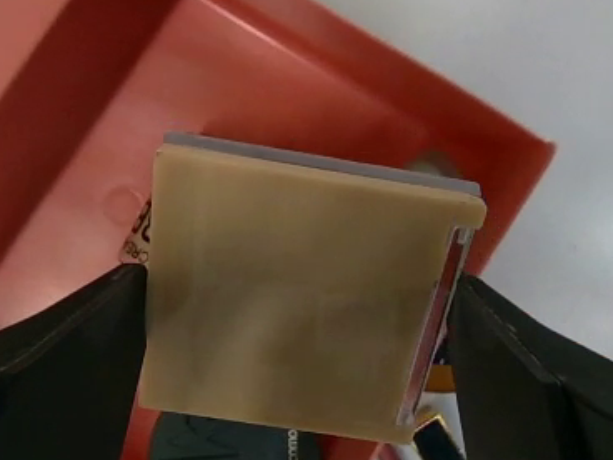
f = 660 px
### How far from the camera would you say the spot at (30, 409) is? (in millimeters)
94 millimetres

### What's the distance to the spot at (373, 2) from the camera position? (in millimeters)
407 millimetres

### Which of the open coral drawer at pixel (42, 155) and the tan compact at pixel (290, 242) is the camera farther from?
The open coral drawer

### Find the distance between the spot at (437, 437) and the camera. (in millimeters)
377 millimetres

### Identify the one closer to the camera: the spot at (382, 372) or the spot at (75, 324).
The spot at (75, 324)

### I need the actual distance from the tan compact at pixel (290, 242) to the open coral drawer at pixel (42, 155), not the on-screen one. (in millimeters)
144 millimetres

### Answer this for the image: the spot at (182, 394) closer to the camera than the spot at (214, 97)?
Yep

